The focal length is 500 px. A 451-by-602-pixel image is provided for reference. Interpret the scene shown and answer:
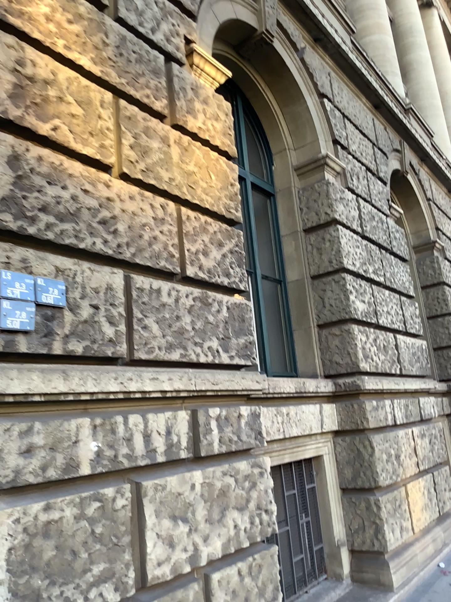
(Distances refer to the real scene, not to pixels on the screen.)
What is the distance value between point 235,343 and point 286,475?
1.68 m

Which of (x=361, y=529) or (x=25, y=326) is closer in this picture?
(x=25, y=326)

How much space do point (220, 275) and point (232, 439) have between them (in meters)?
1.03

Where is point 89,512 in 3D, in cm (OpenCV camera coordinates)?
(-56, 90, 206)

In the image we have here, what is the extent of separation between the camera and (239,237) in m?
3.53

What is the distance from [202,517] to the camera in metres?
2.58

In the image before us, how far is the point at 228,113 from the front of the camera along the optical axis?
3697mm

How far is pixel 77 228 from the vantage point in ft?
7.73

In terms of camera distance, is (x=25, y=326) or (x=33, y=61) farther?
(x=33, y=61)

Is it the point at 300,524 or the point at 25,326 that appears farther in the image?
the point at 300,524

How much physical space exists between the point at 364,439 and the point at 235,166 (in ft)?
9.04

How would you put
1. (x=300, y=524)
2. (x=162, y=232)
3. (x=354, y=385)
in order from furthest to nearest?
(x=354, y=385)
(x=300, y=524)
(x=162, y=232)

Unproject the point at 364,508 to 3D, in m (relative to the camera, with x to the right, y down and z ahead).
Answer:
(1.24, 1.90, 4.44)

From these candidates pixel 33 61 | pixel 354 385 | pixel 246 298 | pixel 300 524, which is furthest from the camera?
pixel 354 385

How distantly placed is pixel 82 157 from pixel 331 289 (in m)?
3.08

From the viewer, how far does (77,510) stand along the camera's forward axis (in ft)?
6.62

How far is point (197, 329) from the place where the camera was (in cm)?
292

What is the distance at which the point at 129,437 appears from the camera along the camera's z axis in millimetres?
2324

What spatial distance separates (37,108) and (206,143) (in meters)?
1.33

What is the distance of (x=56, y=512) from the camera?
76.5 inches

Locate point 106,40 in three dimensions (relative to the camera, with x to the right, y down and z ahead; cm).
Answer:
(-67, -143, 280)

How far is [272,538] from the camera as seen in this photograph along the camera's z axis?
3025 mm

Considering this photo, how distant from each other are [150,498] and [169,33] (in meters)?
2.91
